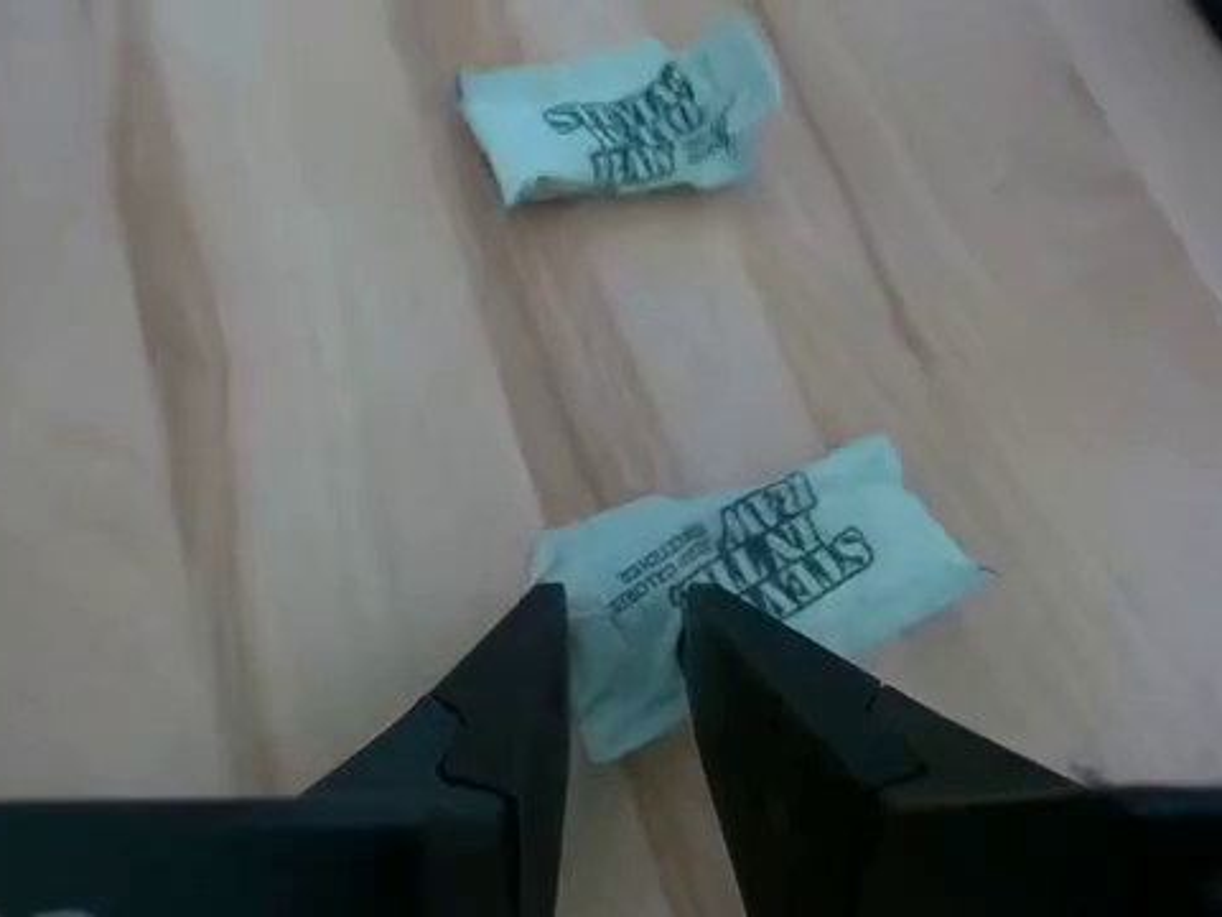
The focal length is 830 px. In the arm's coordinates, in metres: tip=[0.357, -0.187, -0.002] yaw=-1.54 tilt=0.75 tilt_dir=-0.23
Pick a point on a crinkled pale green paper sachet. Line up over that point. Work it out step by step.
Crinkled pale green paper sachet: at (630, 118)
Going straight down, the gripper lands at: (620, 610)
Error right in the picture ~ 0.003 m
Error up in the picture ~ 0.081 m
Picture right, in the arm's axes = (cos(yaw), sin(yaw)) = (cos(-1.54), sin(-1.54)) = (0.031, -1.000)
Picture up, in the arm's axes = (-sin(yaw), cos(yaw)) = (1.000, 0.031)
Move = error right * picture right + error up * picture up = 0.003 * (0.031, -1.000) + 0.081 * (1.000, 0.031) = (0.081, 0.000) m
Target = tip + move = (0.357, -0.187) + (0.081, 0.000) = (0.438, -0.187) m
Distance to move = sqrt(0.081**2 + 0.000**2) = 0.081 m
Lined up already (within 0.02 m)? 0.081 >= 0.02, so no
